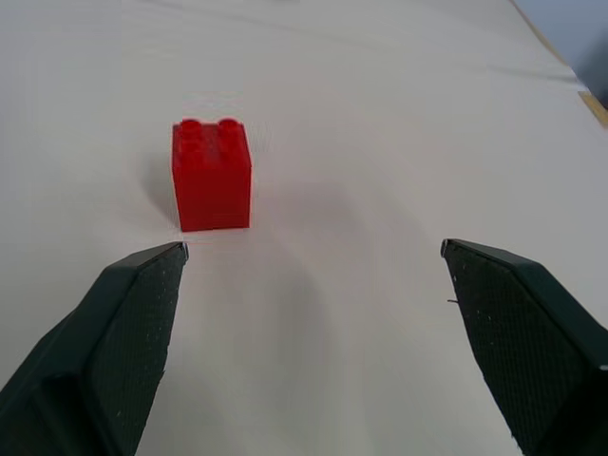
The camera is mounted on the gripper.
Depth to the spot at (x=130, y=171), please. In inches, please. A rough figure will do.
7 inches
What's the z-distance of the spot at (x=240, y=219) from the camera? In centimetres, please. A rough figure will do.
16 centimetres
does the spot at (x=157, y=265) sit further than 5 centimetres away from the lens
yes
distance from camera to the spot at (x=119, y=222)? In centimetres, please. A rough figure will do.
16 centimetres
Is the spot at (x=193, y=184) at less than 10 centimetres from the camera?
no
